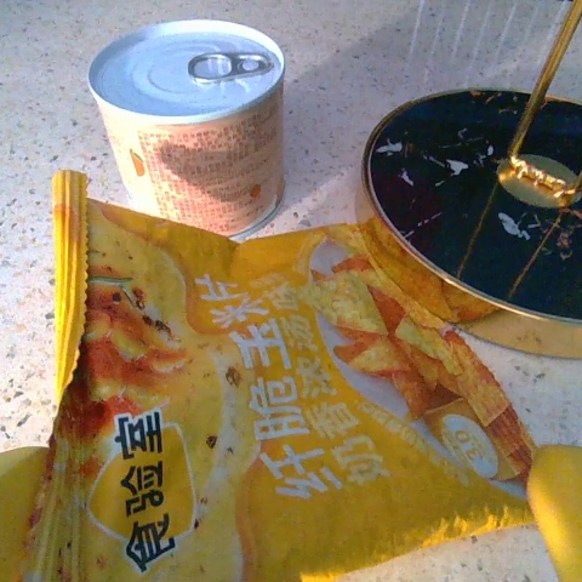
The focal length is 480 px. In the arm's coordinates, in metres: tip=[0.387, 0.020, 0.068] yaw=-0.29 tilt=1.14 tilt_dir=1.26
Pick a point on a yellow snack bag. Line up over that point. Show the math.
Yellow snack bag: pixel (260, 412)
Spot straight below the gripper: (289, 510)
Error right in the picture ≈ -0.007 m
Error up in the picture ≈ 0.025 m
Picture right, in the arm's axes = (cos(yaw), sin(yaw)) = (cos(-0.29), sin(-0.29)) = (0.958, -0.286)
Picture up, in the arm's axes = (-sin(yaw), cos(yaw)) = (0.286, 0.958)
Move = error right × picture right + error up × picture up = -0.007 × (0.958, -0.286) + 0.025 × (0.286, 0.958) = (0.000, 0.026) m
Goal = tip + move = (0.387, 0.020) + (0.000, 0.026) = (0.387, 0.046) m
Distance to move = √(0.000² + 0.026²) = 0.026 m
Lined up before moving (within 0.02 m)? 0.026 ≥ 0.02, so no
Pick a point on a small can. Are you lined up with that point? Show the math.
Small can: pixel (190, 114)
Spot straight below the gripper: (289, 510)
Error right in the picture ≈ -0.033 m
Error up in the picture ≈ 0.118 m
Picture right, in the arm's axes = (cos(yaw), sin(yaw)) = (cos(-0.29), sin(-0.29)) = (0.958, -0.286)
Picture up, in the arm's axes = (-sin(yaw), cos(yaw)) = (0.286, 0.958)
Move = error right × picture right + error up × picture up = -0.033 × (0.958, -0.286) + 0.118 × (0.286, 0.958) = (0.002, 0.122) m
Goal = tip + move = (0.387, 0.020) + (0.002, 0.122) = (0.389, 0.142) m
Distance to move = √(0.002² + 0.122²) = 0.122 m
Lined up (within 0.02 m)? 0.122 ≥ 0.02, so no
